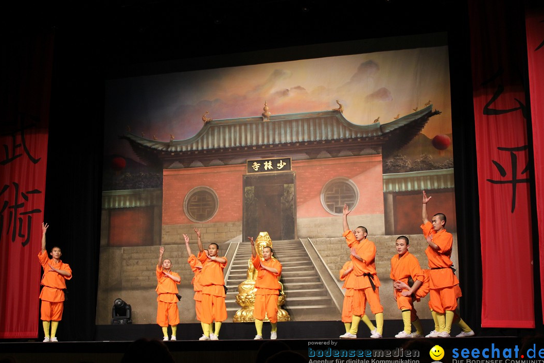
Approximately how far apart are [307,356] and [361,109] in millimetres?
5237

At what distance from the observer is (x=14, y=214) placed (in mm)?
7780

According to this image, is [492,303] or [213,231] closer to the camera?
[492,303]

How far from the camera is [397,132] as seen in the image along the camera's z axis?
7803mm

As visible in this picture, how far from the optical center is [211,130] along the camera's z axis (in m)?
8.54

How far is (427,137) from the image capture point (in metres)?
7.67

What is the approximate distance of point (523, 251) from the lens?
6137mm

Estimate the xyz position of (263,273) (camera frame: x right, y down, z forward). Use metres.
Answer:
(-0.10, 1.13, 6.87)

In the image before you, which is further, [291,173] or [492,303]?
[291,173]

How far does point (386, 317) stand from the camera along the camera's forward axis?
7398 millimetres

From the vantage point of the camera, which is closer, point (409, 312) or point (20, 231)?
point (409, 312)

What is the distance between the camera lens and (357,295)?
252 inches

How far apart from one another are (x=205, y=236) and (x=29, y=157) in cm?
272

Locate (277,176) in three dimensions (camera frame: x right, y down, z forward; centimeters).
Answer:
(8, -7, 820)

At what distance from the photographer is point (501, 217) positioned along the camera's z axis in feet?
20.7

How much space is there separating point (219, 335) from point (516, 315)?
384cm

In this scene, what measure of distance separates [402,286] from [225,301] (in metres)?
2.50

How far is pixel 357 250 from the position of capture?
653cm

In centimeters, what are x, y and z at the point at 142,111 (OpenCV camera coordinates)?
(-203, -109, 875)

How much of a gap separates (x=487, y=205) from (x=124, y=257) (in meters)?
5.16

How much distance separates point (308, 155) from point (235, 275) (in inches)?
80.1
